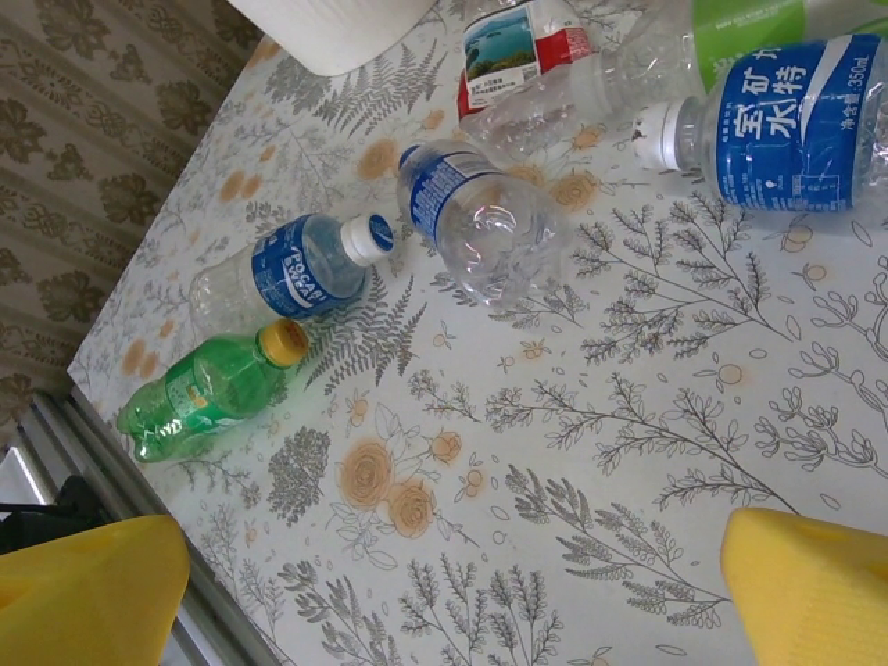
Q1. In the horizontal range covered by the green bottle at (229, 378) and the white cap at (368, 239), is the white cap at (368, 239) at the right or left end?
A1. right

Q2. Should a rope on the green bottle at (229, 378) be pulled rightwards to centre it in the frame?
A2. yes

Q3. If the white cap at (368, 239) were set centered on the green bottle at (229, 378), would some of the green bottle at (229, 378) still show around it when seen from above?
A3. yes

